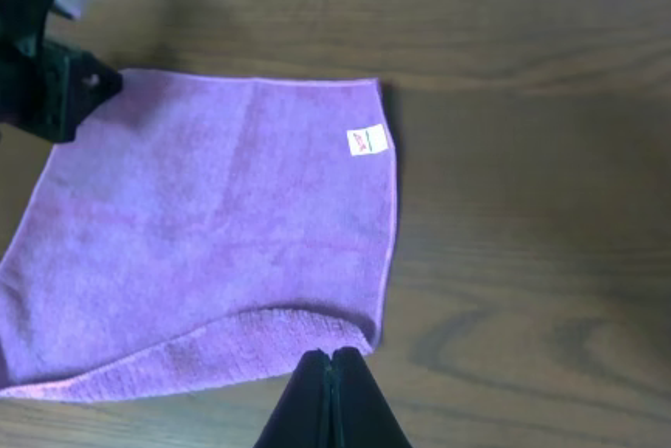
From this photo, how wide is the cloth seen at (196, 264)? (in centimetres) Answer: Roughly 31.3 centimetres.
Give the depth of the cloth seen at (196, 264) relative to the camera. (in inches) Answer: Roughly 15.4 inches.
